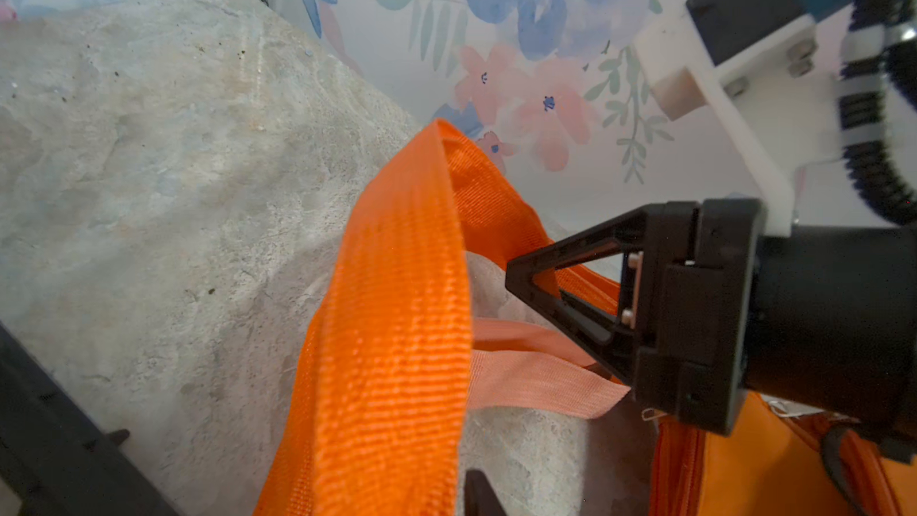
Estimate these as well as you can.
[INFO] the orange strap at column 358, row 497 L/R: Left
